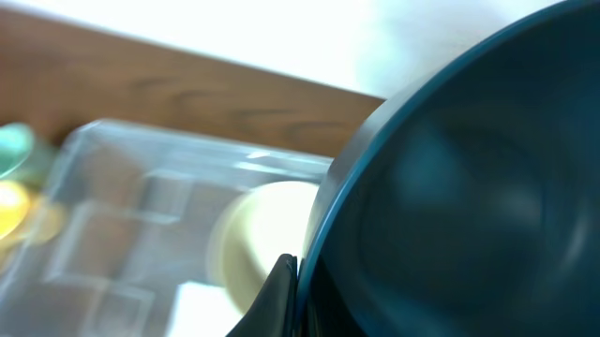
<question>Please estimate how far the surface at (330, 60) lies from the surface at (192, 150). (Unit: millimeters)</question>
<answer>229 millimeters.</answer>
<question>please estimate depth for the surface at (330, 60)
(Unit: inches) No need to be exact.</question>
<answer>17 inches.</answer>
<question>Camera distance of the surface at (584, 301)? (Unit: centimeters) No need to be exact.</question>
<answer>14 centimeters.</answer>
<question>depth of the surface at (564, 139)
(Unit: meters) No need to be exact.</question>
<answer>0.13 meters.</answer>
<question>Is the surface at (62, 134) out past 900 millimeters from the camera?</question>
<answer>No.</answer>
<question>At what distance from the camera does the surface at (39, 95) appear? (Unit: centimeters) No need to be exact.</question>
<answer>55 centimeters.</answer>
